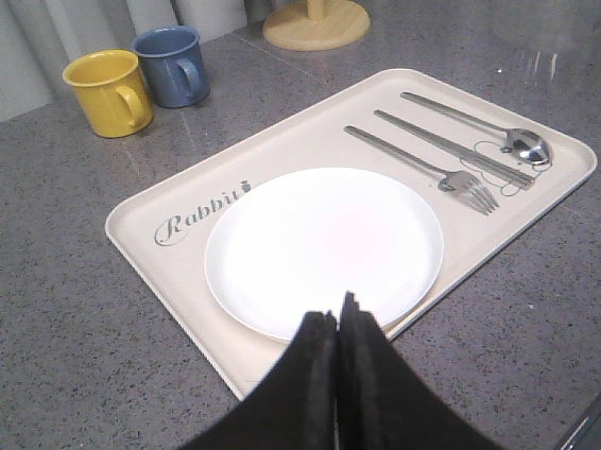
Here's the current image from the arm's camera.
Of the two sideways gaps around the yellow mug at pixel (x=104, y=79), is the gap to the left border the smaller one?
yes
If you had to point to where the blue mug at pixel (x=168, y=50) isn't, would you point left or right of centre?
right
